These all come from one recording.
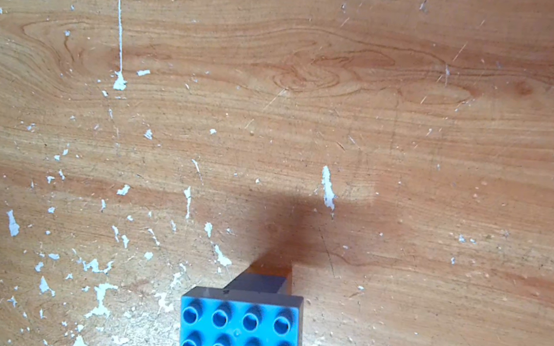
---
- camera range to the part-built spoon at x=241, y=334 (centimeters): 20
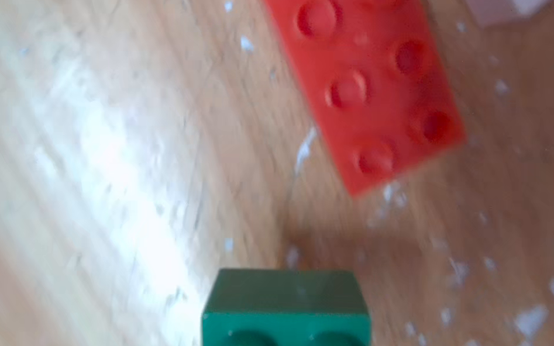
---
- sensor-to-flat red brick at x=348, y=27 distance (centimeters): 9
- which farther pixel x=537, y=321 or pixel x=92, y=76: pixel x=537, y=321
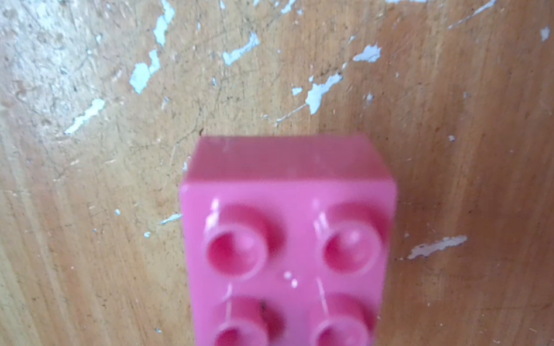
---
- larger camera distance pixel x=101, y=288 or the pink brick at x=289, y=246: pixel x=101, y=288
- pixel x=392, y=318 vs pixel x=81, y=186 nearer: pixel x=81, y=186
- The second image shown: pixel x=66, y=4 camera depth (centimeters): 10
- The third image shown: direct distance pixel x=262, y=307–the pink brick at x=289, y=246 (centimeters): 1
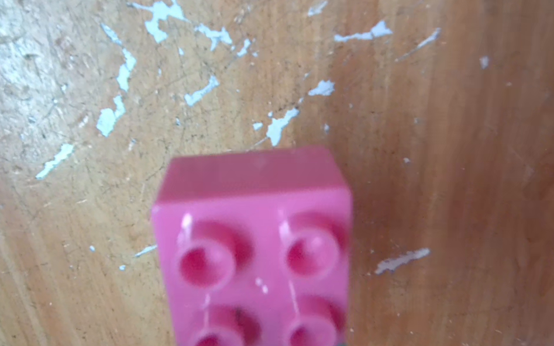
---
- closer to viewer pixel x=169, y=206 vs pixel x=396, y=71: pixel x=169, y=206
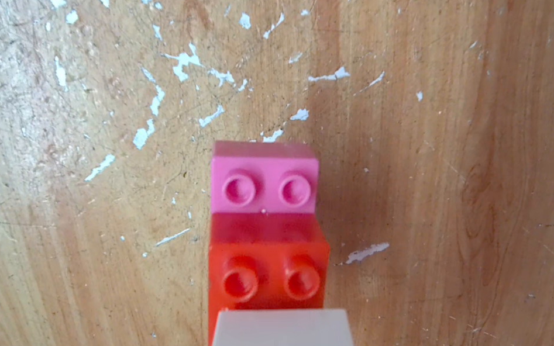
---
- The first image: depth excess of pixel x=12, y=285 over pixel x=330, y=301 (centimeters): 5
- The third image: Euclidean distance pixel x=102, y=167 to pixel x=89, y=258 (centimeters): 4
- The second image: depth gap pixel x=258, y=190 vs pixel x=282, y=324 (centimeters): 4
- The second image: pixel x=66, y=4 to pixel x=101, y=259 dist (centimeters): 7
